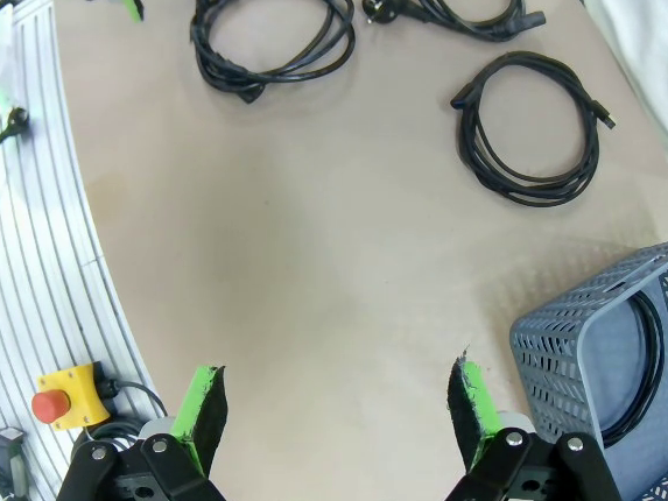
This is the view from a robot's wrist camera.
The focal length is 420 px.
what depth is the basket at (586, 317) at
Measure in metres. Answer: around 0.238 metres
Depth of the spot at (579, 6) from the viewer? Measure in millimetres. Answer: around 394 millimetres
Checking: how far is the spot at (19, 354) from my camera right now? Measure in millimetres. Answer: around 465 millimetres
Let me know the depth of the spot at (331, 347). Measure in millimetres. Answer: around 347 millimetres
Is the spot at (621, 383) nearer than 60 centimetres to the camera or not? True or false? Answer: true
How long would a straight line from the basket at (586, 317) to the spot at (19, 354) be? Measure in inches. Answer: around 26.0 inches
